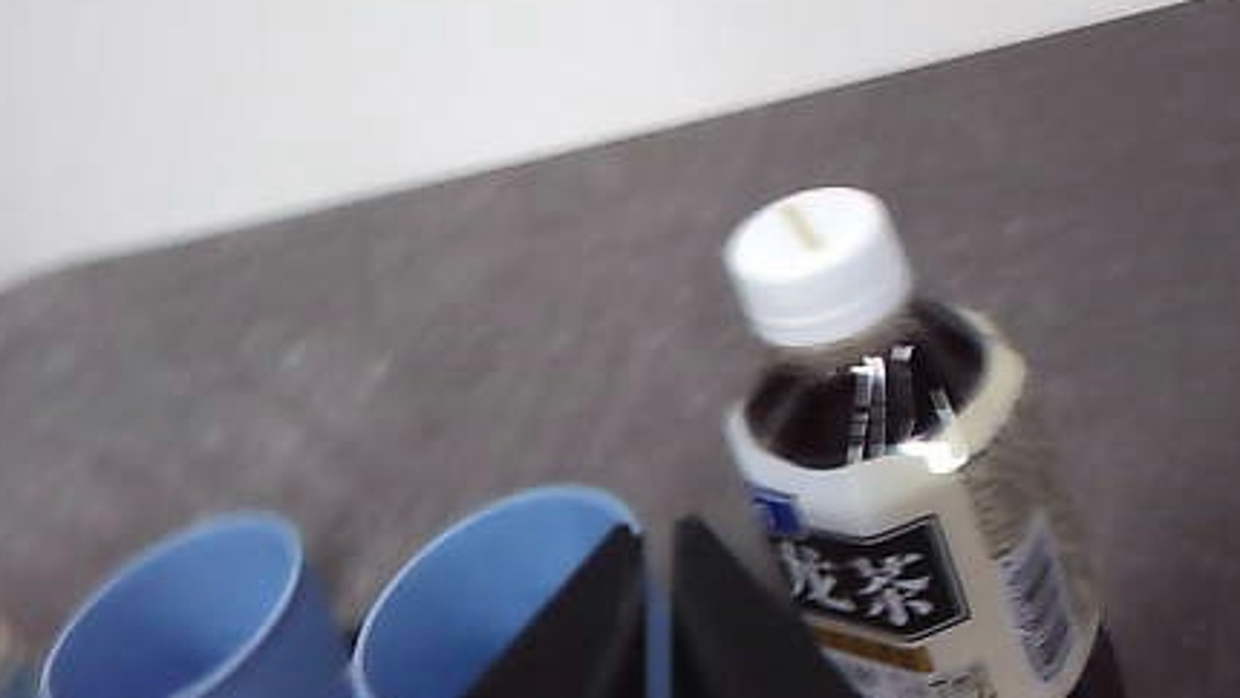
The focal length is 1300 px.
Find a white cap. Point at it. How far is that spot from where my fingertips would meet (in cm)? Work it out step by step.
Where the fingertips would meet: at (661, 564), depth ≈ 12.3 cm
White cap: at (817, 263), depth ≈ 24.0 cm
Forward = object depth - fingertip depth = 24.0 - 12.3 = 11.7 cm
Right of the fingertips ≈ 3.0 cm
Down from the fingertips ≈ -2.8 cm
Total distance = √(forward² + right² + down²) = √(11.7² + 3.0² + (-2.8)²) = 12.4 cm
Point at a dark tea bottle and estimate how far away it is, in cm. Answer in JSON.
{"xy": [889, 436], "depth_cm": 24.1}
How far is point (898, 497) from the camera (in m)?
0.242
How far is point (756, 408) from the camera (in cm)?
25.9
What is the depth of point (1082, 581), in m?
0.271
